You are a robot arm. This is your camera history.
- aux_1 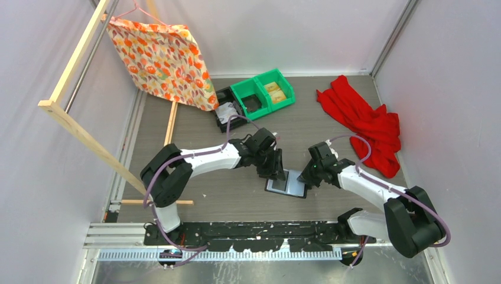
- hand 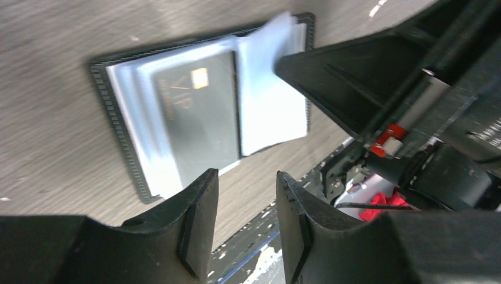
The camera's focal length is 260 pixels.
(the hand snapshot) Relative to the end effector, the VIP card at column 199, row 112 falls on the left.
